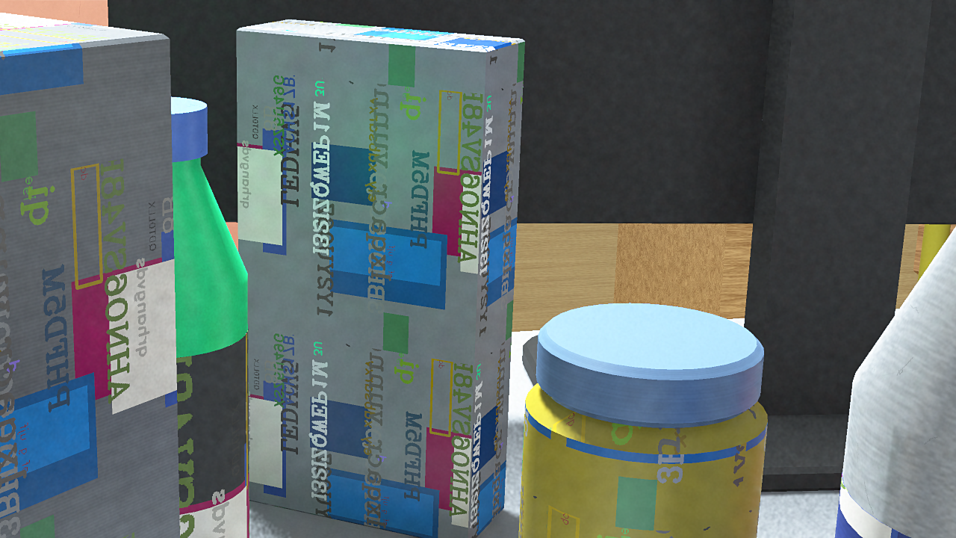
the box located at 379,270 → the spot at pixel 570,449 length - 0.15 metres
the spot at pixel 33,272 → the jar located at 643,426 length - 0.16 metres
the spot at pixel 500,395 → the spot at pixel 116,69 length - 0.28 metres
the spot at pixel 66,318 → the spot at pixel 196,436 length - 0.16 metres
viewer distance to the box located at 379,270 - 0.49 metres
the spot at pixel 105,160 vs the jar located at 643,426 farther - the jar located at 643,426
